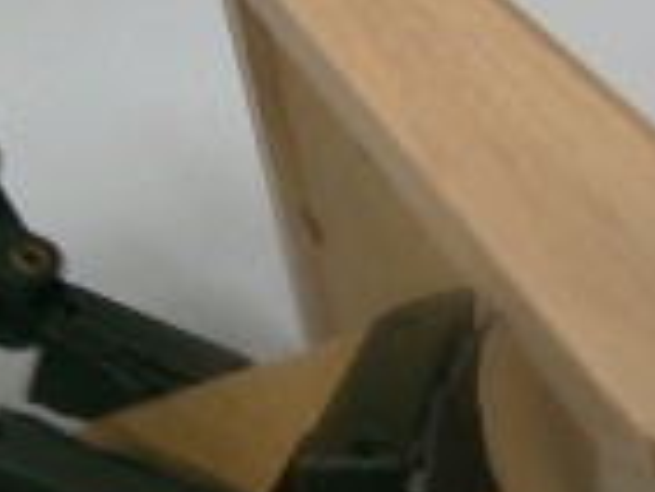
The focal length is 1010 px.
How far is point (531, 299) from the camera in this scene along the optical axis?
0.277 ft

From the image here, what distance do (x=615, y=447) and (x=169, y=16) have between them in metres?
0.339

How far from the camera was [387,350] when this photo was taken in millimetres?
88

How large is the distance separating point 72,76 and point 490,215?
1.023 ft

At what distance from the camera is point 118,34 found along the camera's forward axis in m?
0.394

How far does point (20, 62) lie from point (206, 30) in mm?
69

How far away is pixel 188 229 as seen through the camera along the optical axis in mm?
308

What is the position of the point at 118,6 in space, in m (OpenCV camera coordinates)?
(-0.073, -0.087, 0.407)

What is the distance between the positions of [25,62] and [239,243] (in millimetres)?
143

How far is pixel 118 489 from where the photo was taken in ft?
0.495

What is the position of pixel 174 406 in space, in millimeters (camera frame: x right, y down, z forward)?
(-23, 25, 167)

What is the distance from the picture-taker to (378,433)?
74 millimetres

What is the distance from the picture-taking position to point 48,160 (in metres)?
0.351

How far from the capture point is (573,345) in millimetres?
80

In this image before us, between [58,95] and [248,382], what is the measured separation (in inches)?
9.31

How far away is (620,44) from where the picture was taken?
1.005 feet

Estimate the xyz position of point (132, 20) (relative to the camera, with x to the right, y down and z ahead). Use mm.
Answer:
(-67, -80, 398)
